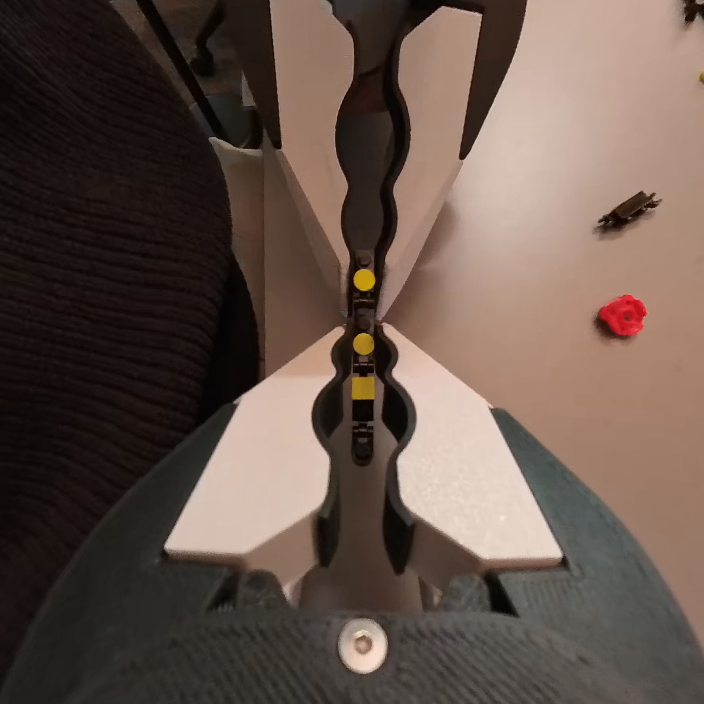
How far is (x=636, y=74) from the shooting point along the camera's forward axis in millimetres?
209

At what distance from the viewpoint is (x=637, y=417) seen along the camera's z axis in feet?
0.529

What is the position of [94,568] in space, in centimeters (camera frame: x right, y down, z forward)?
(-3.9, 3.3, 6.2)

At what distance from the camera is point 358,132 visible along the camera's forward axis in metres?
0.224

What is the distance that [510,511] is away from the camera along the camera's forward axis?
0.225 feet

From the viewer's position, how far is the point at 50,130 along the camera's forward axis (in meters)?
0.161

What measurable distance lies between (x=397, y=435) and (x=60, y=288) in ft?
0.450

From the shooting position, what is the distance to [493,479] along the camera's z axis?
2.95 inches

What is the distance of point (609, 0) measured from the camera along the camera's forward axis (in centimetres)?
22.5

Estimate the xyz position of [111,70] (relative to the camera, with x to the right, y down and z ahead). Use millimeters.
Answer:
(-103, -121, 184)

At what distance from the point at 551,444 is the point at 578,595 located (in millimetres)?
118

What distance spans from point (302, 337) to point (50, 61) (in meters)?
0.142

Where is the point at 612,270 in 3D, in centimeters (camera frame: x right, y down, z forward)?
(11.8, -3.6, 18.1)

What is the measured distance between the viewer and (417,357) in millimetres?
112

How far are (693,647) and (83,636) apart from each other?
80 mm

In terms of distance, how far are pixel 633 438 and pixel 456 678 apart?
15.3 cm

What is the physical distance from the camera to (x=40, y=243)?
15.4 centimetres
